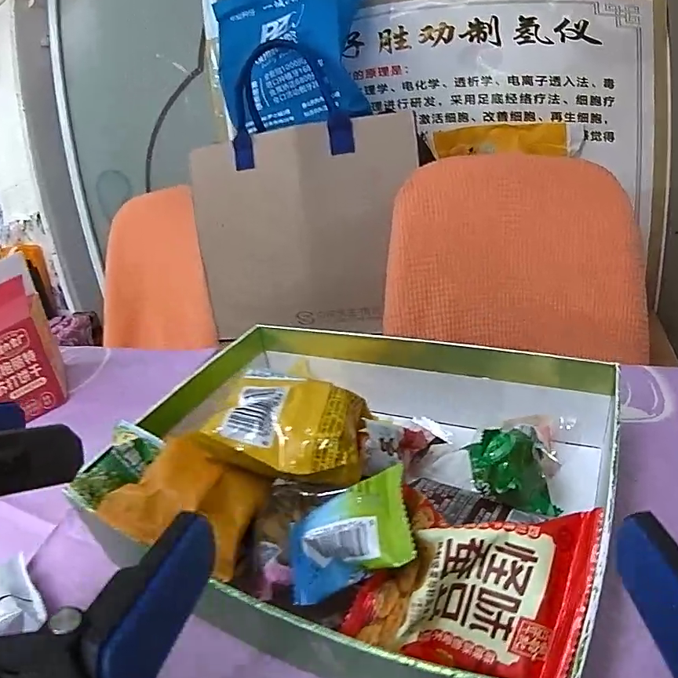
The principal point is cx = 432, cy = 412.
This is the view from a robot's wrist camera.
Give the packet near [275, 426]'s coordinates in the camera frame, in metres, with axes x right, y down, z forward. -0.065, 0.022, 0.223
